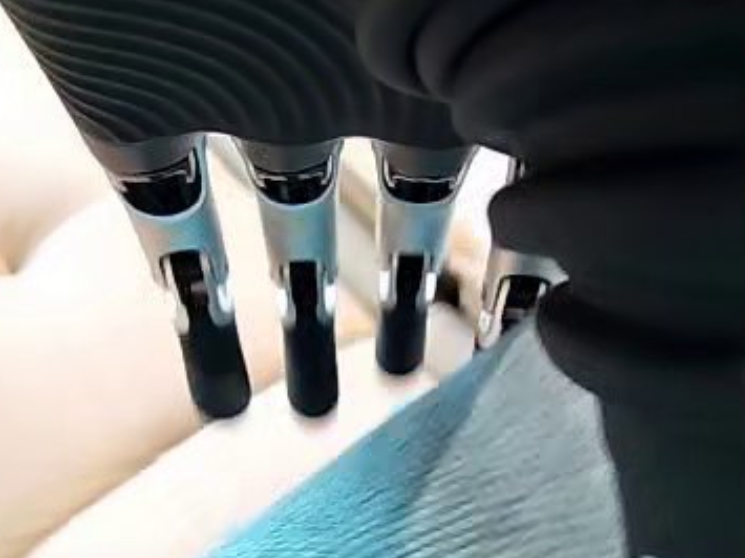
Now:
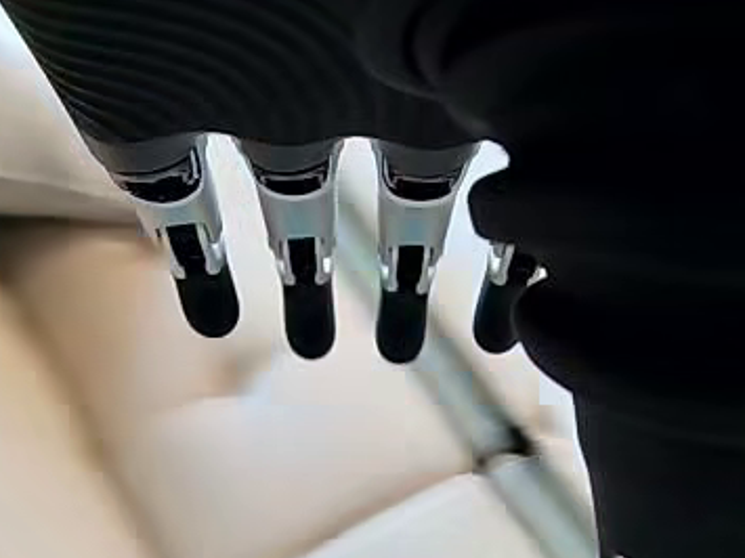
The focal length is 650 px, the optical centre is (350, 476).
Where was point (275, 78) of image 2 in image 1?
on the gripper
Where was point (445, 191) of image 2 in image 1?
on the gripper
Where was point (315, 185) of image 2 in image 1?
on the gripper
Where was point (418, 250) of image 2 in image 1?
on the gripper
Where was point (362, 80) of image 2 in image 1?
on the gripper
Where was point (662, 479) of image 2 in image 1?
on the gripper
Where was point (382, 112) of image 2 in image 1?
on the gripper
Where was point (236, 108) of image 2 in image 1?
on the gripper
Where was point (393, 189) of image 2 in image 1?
on the gripper
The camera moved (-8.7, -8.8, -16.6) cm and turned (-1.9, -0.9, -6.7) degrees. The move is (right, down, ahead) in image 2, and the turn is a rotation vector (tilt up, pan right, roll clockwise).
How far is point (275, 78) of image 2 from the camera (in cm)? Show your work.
Match in image 1: it moves with the camera, so can't triangulate
Depth ≈ 7.8 cm
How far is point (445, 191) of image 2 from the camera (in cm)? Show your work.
Match in image 1: it moves with the camera, so can't triangulate
Depth ≈ 13.4 cm
